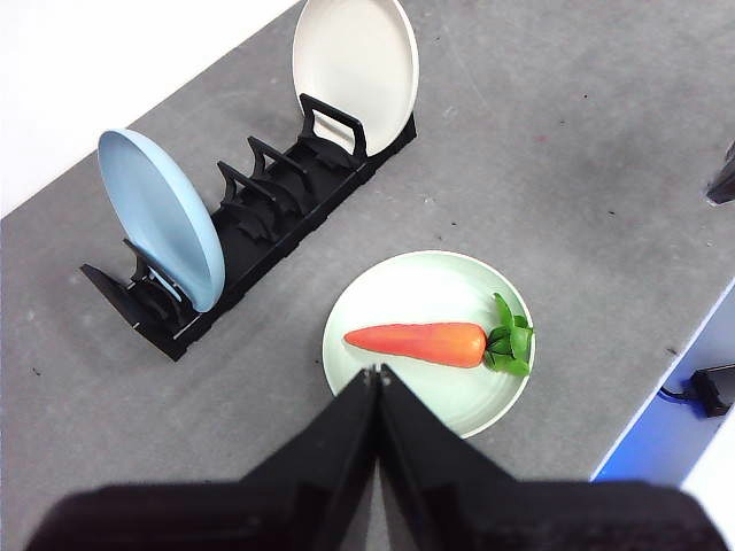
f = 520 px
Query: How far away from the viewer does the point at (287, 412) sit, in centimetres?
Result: 51.0 cm
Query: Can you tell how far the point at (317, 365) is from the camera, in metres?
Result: 0.531 m
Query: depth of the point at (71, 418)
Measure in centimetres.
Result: 55.1 cm
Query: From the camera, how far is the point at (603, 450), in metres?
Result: 0.437 m
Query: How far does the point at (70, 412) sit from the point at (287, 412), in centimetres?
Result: 24.1 cm
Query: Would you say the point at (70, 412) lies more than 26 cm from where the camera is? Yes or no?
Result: Yes
